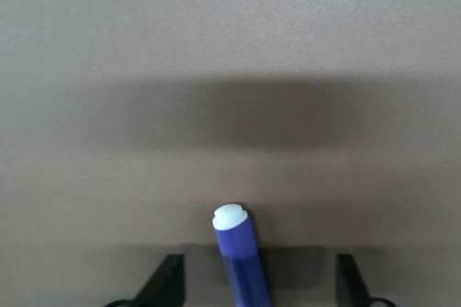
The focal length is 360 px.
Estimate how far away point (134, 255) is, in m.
0.157
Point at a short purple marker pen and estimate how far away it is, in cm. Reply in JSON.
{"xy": [233, 227], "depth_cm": 14.2}
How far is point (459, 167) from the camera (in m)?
0.139
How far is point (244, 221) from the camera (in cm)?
14.4
